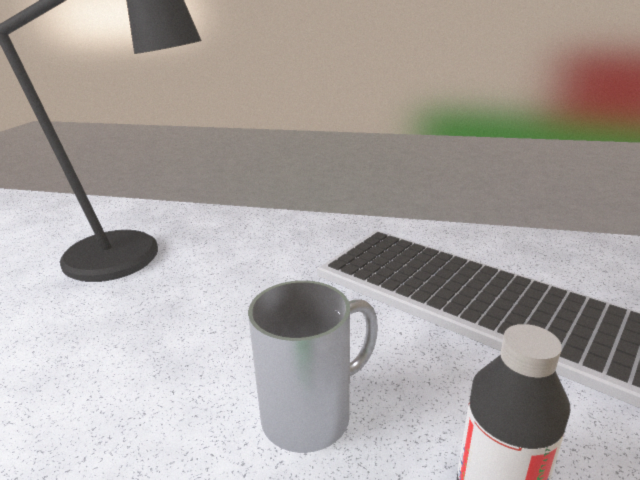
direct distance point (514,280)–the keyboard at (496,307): 60 millimeters
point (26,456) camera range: 365 millimeters
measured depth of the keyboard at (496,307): 495 millimeters
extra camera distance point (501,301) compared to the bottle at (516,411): 237 millimeters
